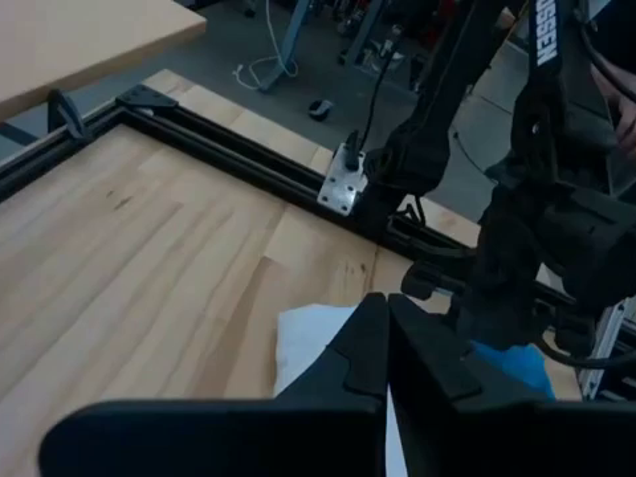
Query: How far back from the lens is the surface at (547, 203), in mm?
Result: Approximately 323 mm.
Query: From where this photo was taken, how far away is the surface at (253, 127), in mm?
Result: The depth is 717 mm.
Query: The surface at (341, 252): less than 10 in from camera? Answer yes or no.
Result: no
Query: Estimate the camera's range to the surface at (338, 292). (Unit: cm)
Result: 53.1 cm or so.
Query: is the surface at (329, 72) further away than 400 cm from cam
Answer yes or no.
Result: no
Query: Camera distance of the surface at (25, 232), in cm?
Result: Looks like 43.6 cm.
